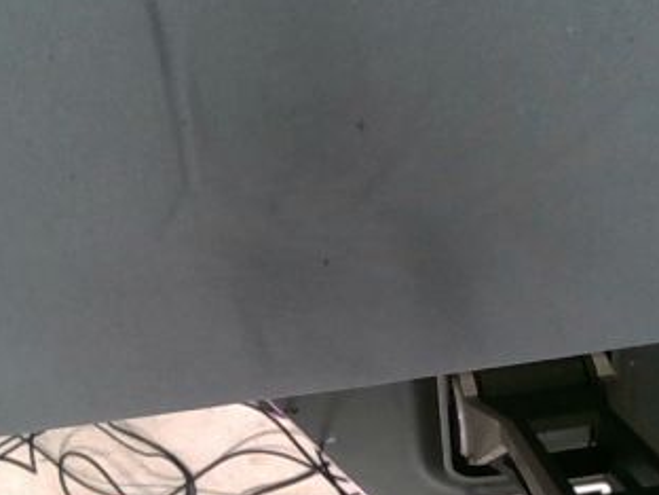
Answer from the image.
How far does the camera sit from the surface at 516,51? 21.4 centimeters
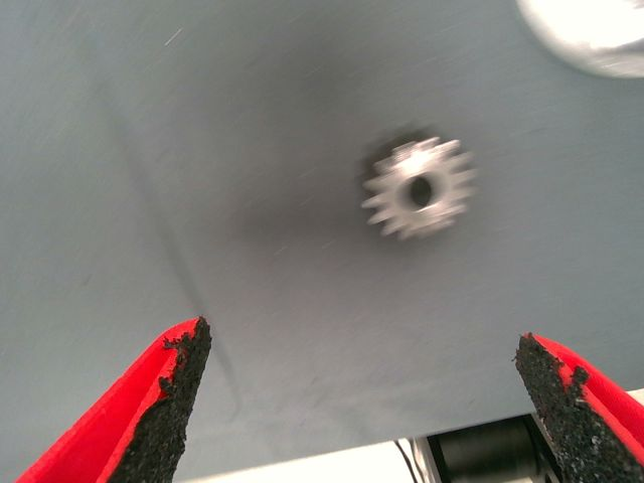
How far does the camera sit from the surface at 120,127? 15.1 centimeters
